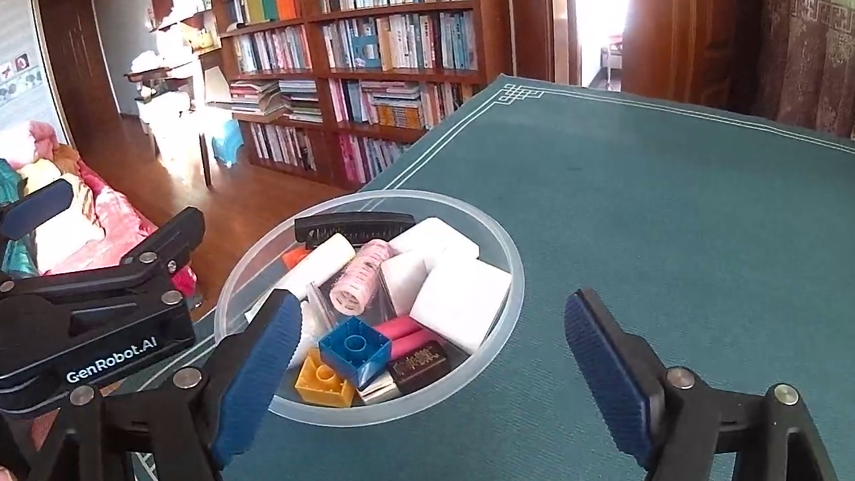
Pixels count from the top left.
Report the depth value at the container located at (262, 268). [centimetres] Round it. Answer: 32 cm
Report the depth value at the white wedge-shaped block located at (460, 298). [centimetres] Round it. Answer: 24 cm
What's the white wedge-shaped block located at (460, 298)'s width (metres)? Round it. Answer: 0.05 m
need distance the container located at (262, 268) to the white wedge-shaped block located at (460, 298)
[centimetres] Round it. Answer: 18 cm
